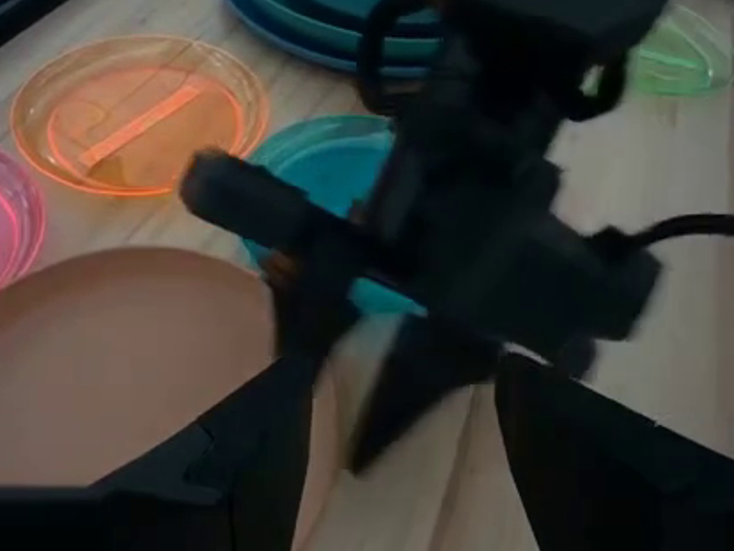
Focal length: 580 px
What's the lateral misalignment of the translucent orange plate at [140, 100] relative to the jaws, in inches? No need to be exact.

left: 6 in

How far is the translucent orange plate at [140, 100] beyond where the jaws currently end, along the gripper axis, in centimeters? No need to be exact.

around 31 cm

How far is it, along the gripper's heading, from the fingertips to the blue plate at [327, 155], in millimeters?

around 289 mm

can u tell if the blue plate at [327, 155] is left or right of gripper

left

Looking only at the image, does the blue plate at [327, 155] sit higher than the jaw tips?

yes

